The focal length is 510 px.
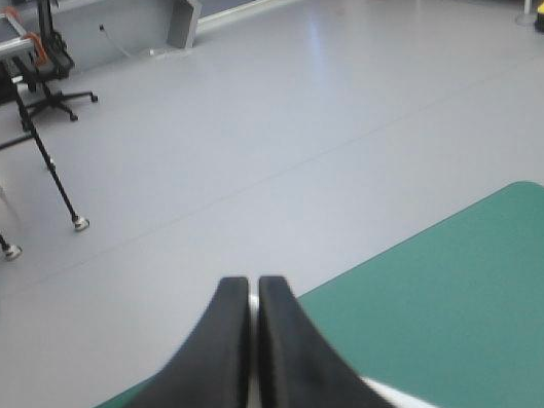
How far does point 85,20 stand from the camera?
487.5 cm

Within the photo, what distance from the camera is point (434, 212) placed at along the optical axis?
2.179 meters

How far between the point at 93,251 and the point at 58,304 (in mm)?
343

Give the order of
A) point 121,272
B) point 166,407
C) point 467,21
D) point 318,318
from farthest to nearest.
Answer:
point 467,21 > point 121,272 > point 318,318 > point 166,407

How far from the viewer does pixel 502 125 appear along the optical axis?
2.670 metres

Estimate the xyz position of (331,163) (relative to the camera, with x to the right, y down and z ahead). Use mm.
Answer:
(312, -211, 2671)

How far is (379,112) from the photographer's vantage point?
3.074 metres

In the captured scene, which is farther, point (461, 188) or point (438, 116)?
point (438, 116)

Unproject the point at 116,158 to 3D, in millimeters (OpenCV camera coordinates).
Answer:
(-1009, -294, 3258)

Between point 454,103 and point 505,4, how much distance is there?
193.7 cm

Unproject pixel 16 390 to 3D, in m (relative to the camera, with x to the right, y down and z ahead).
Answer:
(-0.904, 0.659, 1.818)

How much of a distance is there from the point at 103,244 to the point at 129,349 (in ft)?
2.468

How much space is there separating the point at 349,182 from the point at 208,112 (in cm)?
150.0

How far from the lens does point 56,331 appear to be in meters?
2.025

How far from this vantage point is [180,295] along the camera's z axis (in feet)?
6.715

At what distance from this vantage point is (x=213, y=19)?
5.490m

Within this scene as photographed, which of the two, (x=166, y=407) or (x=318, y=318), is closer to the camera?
(x=166, y=407)

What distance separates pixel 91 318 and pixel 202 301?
0.464 m

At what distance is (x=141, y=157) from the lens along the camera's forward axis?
319.5 centimetres

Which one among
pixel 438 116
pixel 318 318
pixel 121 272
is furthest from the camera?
pixel 438 116

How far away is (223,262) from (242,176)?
0.706 metres

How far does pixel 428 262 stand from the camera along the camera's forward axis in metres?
0.871

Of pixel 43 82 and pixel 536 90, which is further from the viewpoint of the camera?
pixel 43 82
